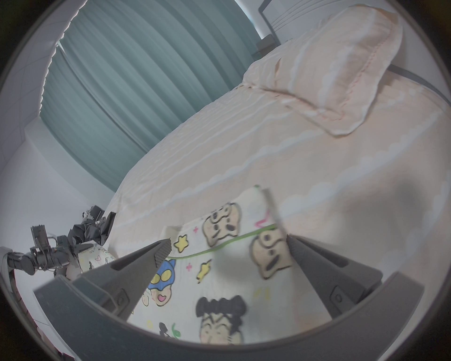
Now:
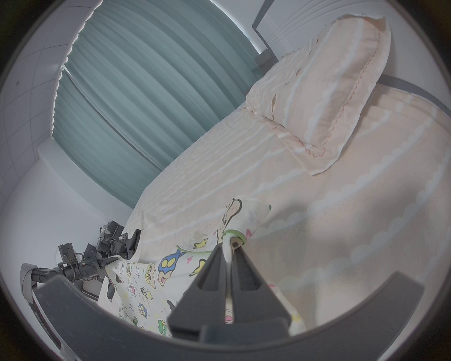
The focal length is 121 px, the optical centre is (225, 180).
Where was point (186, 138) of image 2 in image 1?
[175, 118]
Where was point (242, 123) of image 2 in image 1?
[238, 98]
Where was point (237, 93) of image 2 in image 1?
[233, 75]
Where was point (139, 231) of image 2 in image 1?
[113, 214]
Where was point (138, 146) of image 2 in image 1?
[124, 126]
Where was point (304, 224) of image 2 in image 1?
[334, 200]
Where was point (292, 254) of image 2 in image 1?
hidden
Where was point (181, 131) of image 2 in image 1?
[170, 111]
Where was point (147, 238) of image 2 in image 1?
[120, 221]
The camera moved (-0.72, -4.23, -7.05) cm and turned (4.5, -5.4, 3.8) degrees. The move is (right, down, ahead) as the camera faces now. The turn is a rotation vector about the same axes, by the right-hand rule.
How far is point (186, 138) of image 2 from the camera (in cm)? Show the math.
Match in image 1: (175, 118)
Lens distortion: too large to triangulate
Depth by eye ≈ 134.7 cm
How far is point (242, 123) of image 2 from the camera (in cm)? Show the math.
Match in image 1: (238, 98)
Lens distortion: too large to triangulate
Depth by eye ≈ 51.5 cm
